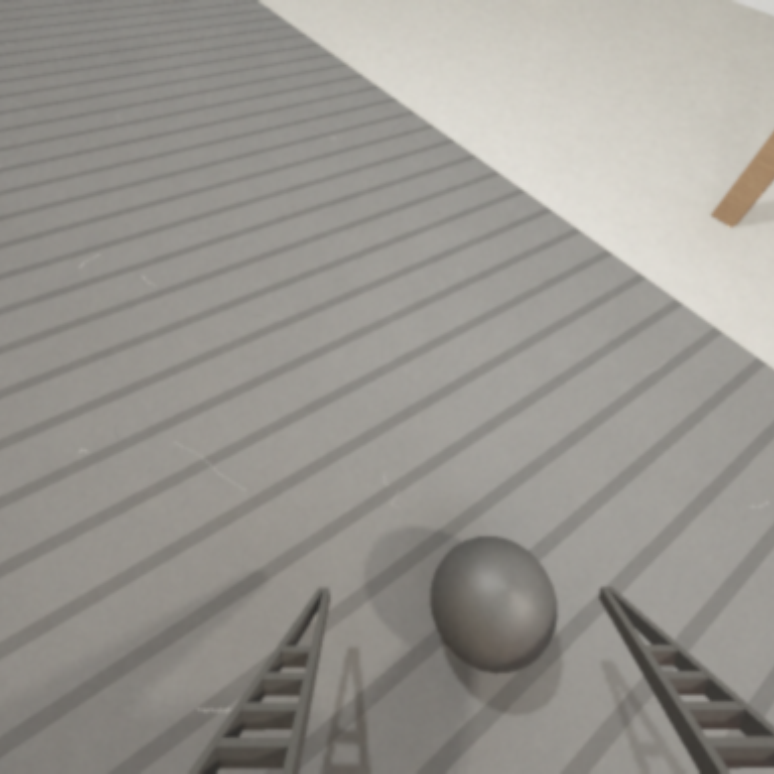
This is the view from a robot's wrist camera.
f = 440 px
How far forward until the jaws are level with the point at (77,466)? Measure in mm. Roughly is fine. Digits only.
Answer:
55
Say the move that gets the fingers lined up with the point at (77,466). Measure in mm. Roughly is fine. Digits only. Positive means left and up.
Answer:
[+159, +16]
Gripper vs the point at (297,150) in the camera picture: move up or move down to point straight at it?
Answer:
up
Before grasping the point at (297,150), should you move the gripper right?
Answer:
No
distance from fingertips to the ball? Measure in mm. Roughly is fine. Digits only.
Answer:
11
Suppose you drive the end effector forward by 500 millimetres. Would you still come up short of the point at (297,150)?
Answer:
No
